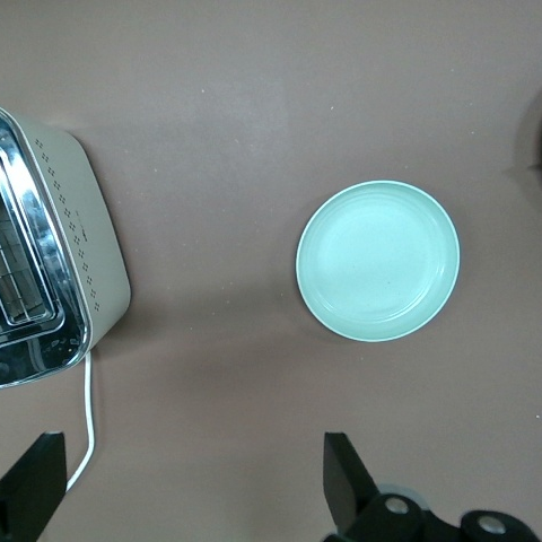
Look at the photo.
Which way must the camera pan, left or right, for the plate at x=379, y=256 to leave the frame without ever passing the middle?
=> left
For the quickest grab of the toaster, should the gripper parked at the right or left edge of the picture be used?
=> left
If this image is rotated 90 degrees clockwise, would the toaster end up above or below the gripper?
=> above
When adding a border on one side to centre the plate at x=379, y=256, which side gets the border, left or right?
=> right
